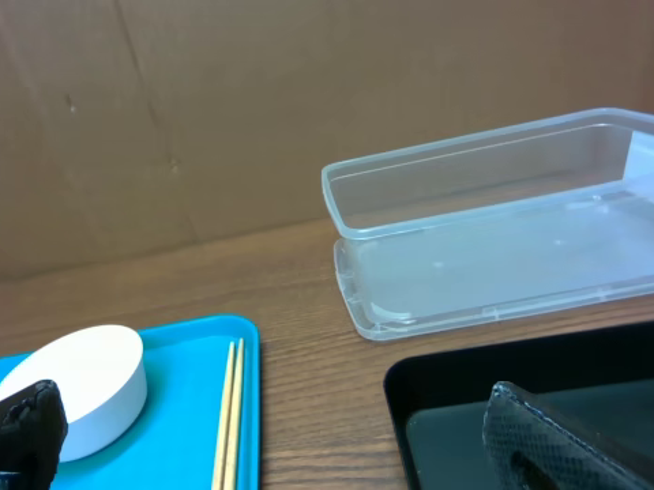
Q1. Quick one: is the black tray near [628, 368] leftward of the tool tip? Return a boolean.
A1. False

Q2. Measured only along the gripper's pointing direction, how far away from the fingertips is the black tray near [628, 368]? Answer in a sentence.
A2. In the gripper's forward direction, the gap from the tips to the black tray near [628, 368] measures 0.156 metres.

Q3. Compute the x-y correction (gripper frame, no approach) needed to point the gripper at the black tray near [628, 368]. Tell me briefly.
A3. Move the gripper 0.231 metres right and 0.122 metres down.

